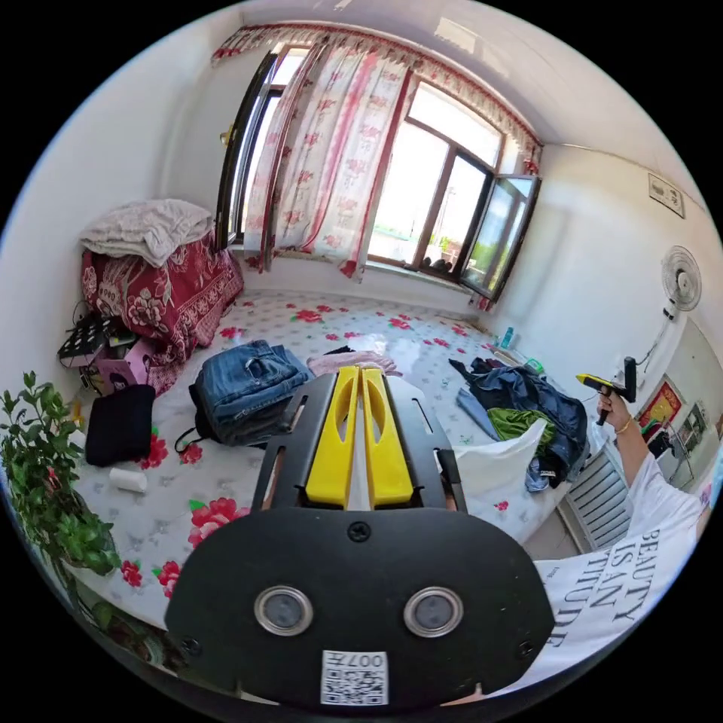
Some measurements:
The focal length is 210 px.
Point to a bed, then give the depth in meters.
x=315, y=324, 1.46 m

